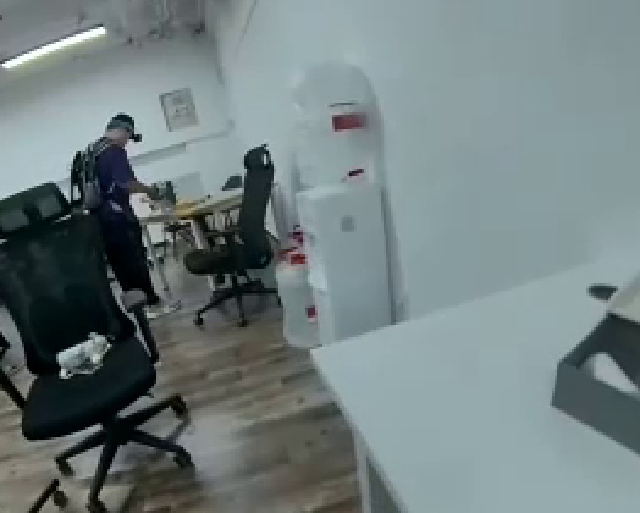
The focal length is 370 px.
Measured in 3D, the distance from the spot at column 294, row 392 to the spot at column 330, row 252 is 0.65 metres.
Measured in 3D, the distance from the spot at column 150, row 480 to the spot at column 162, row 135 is 4.50 metres.
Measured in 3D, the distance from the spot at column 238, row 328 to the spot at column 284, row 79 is 1.60 metres.
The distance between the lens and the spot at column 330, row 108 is 1.39 metres.
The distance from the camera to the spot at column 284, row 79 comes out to 2.28 metres.
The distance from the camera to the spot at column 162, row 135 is 4.64 metres.
